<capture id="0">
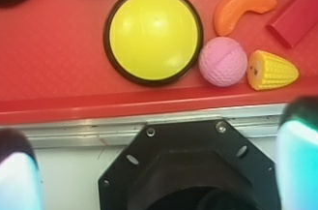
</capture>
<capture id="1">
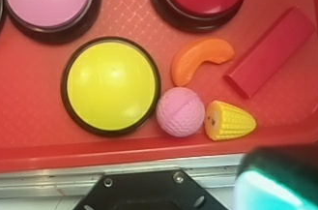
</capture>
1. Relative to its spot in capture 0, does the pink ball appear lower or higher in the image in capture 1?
lower
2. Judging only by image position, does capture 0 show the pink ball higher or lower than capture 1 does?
higher
